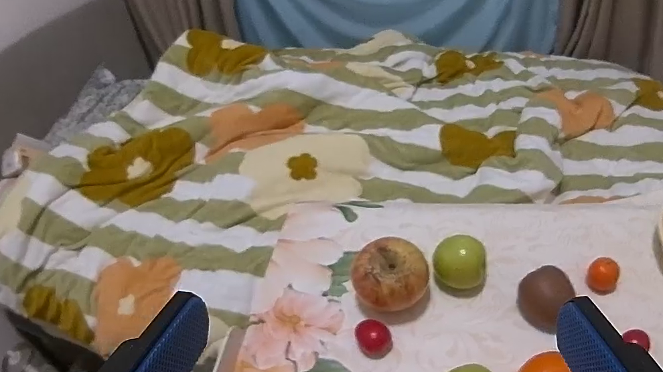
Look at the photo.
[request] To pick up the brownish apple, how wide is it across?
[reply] 7.1 centimetres
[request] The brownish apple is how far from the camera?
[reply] 36.3 centimetres
